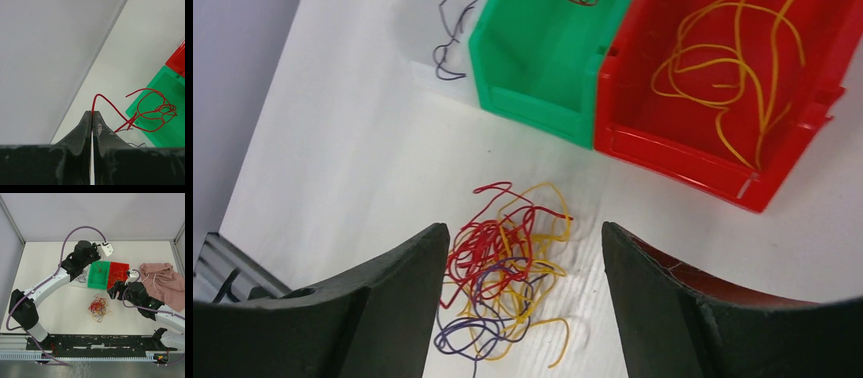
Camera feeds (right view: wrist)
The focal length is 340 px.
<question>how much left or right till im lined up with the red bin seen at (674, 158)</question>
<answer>right by 0.100 meters</answer>
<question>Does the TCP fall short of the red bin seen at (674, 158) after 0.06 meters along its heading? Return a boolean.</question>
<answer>true</answer>
